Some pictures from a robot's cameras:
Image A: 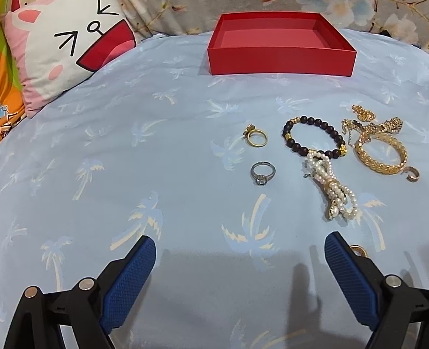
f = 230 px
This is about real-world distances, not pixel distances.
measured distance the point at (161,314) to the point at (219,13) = 664 mm
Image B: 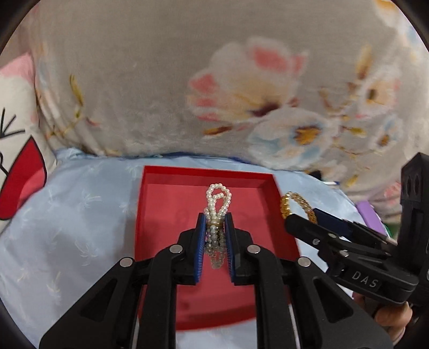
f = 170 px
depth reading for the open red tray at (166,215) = 255 mm
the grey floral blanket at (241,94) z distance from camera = 246 mm
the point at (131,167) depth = 312 mm
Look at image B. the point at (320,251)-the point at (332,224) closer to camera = the point at (320,251)
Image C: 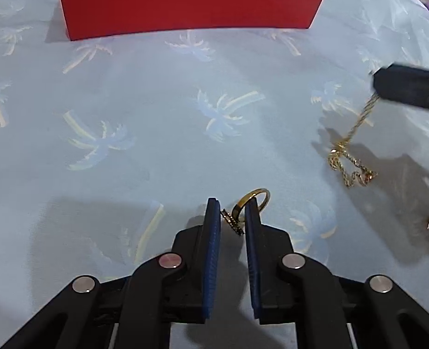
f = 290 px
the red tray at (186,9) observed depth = 207 mm
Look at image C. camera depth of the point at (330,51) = 237 mm
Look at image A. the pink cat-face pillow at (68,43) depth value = 387 mm
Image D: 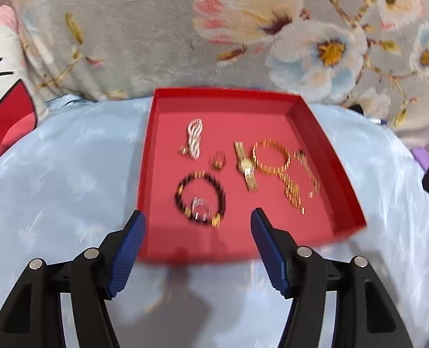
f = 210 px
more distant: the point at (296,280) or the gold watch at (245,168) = the gold watch at (245,168)
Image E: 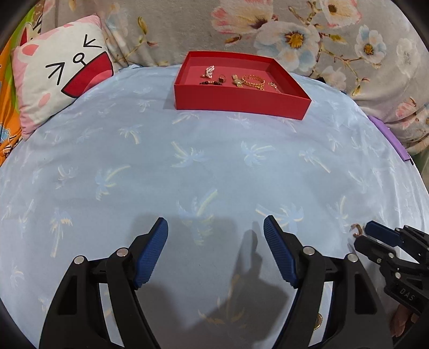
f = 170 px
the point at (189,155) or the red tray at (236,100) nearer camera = the point at (189,155)
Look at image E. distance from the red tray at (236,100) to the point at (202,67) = 237 mm
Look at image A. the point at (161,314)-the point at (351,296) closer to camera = the point at (351,296)
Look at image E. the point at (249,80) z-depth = 353 mm
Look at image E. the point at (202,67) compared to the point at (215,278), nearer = the point at (215,278)
